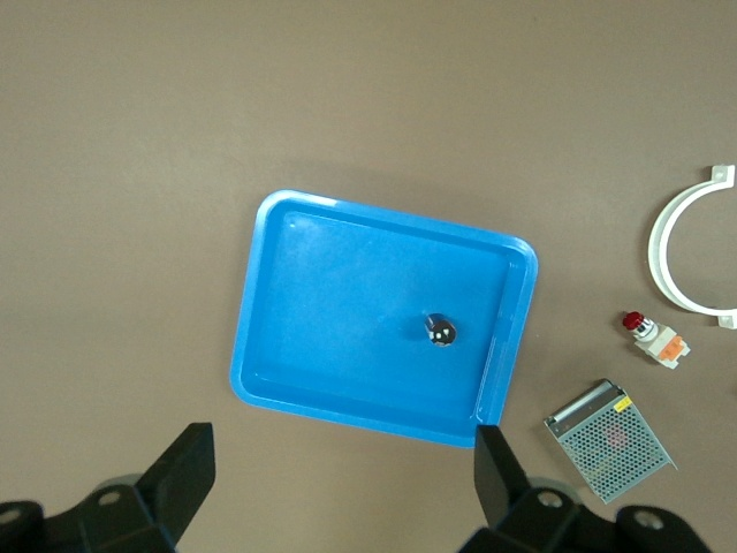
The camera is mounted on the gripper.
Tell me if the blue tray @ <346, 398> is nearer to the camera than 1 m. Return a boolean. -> true
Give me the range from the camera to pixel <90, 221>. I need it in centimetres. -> About 54.3 cm.
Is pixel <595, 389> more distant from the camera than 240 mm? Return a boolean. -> true
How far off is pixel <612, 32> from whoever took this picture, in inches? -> Pixel <612, 32> sits about 20.5 in away.
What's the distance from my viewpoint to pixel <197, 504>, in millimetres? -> Roughly 139 mm from the viewpoint.
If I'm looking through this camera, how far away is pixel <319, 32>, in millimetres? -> Its depth is about 518 mm.
